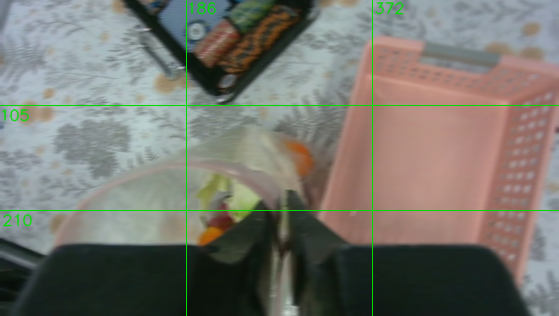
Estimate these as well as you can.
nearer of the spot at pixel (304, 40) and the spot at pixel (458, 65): the spot at pixel (458, 65)
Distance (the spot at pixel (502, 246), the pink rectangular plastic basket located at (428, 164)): 4.9 in
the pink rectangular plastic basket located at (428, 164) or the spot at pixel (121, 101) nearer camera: the pink rectangular plastic basket located at (428, 164)
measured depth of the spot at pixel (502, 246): 12.4 in
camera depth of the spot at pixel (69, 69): 20.1 in
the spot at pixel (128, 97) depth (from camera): 19.0 in
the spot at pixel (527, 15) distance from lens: 15.1 in
